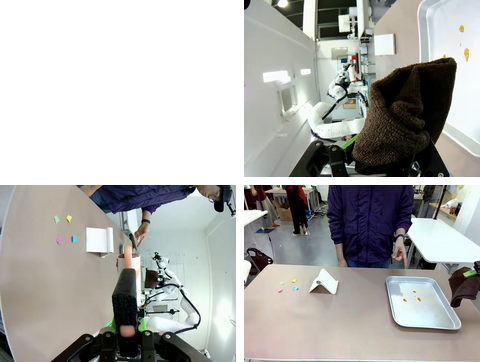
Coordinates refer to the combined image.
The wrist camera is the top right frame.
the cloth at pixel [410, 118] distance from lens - 8.1 cm
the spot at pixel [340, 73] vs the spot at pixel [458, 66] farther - the spot at pixel [340, 73]
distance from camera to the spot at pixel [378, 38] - 67.7 cm
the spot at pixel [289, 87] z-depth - 295.8 cm
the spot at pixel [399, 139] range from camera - 8.0 cm
